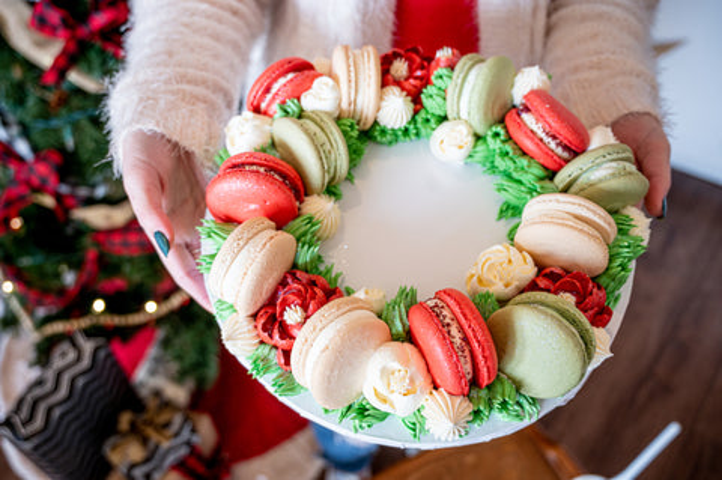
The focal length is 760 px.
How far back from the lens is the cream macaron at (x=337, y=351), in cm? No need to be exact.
32cm

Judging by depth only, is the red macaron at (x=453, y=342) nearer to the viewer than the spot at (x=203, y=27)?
Yep

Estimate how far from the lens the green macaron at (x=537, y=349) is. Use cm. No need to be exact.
32cm

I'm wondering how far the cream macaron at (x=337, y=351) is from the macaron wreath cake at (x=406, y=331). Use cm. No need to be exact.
4cm

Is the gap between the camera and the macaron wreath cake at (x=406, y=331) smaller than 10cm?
Nope

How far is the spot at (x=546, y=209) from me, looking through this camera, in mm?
360mm

